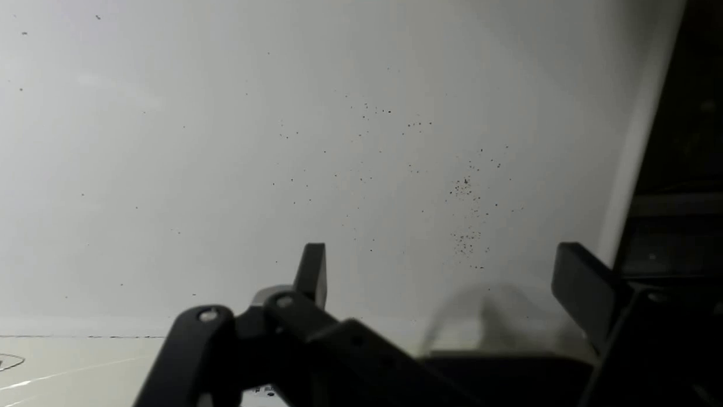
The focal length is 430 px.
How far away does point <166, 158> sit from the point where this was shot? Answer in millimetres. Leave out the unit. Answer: 378
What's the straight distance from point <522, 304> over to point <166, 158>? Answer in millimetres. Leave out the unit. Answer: 376
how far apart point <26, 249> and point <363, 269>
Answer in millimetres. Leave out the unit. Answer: 317
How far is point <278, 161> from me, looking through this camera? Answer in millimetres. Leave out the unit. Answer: 383
